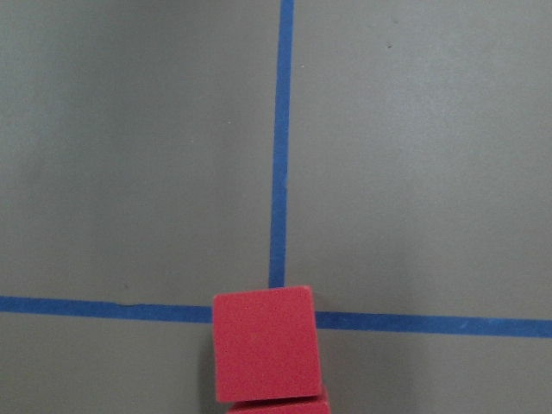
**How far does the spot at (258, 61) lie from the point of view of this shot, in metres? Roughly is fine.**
0.29 metres

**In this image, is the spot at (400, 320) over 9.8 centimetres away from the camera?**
yes

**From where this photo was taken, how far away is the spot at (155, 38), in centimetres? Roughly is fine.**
30 centimetres

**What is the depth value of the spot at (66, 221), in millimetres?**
272 millimetres

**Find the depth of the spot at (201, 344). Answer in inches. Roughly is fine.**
10 inches

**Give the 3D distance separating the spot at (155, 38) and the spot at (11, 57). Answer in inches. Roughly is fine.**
5 inches

